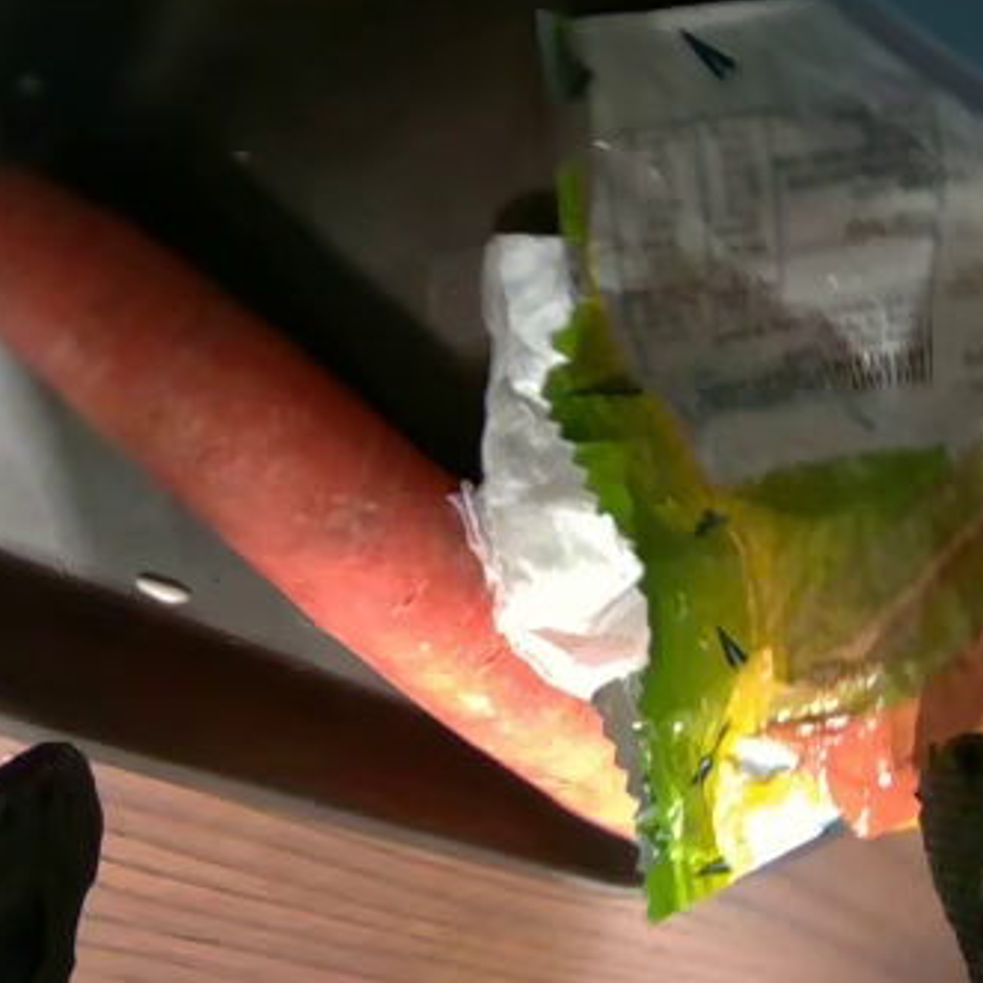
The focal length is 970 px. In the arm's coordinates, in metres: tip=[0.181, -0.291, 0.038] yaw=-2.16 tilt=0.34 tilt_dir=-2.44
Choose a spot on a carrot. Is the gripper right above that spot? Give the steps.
Carrot: at (179, 372)
Going straight down, the gripper lands at: (449, 656)
Error right in the picture ~ -0.023 m
Error up in the picture ~ 0.036 m
Picture right, in the arm's axes = (cos(yaw), sin(yaw)) = (cos(-2.16), sin(-2.16)) = (-0.556, -0.831)
Picture up, in the arm's axes = (-sin(yaw), cos(yaw)) = (0.831, -0.556)
Move = error right * picture right + error up * picture up = -0.023 * (-0.556, -0.831) + 0.036 * (0.831, -0.556) = (0.043, -0.001) m
Goal = tip + move = (0.181, -0.291) + (0.043, -0.001) = (0.224, -0.292) m
Distance to move = sqrt(0.043**2 + (-0.001)**2) = 0.043 m
Lined up (within 0.02 m)? 0.043 >= 0.02, so no
